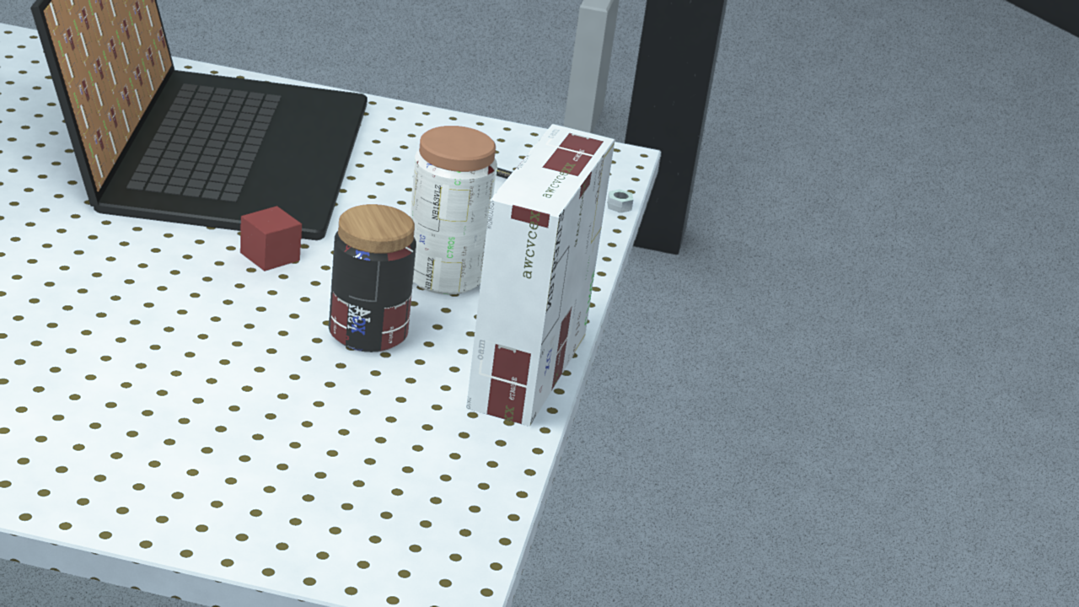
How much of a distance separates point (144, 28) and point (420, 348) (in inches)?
22.81

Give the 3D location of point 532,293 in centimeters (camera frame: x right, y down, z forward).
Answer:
(-0.6, -0.8, 146.3)

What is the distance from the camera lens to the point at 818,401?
282.4cm

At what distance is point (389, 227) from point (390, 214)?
0.02 metres

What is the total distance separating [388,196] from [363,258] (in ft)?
1.07

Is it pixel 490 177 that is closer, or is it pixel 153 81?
pixel 490 177

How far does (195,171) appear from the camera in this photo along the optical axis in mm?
1830

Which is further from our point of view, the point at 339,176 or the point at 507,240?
the point at 339,176

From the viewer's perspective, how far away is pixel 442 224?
5.435 feet

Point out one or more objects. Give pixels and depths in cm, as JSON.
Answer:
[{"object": "laptop", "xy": [189, 126], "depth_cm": 191.9}]

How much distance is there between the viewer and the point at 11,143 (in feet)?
6.11

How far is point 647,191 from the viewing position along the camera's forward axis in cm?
195.2

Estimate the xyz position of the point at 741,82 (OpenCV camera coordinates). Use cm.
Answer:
(44.6, -48.9, 391.3)

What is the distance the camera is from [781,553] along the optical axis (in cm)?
247.5

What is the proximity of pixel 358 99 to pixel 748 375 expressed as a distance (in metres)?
1.06

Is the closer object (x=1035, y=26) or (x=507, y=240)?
(x=507, y=240)

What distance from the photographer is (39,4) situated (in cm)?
165.1

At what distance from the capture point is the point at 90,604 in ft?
7.28
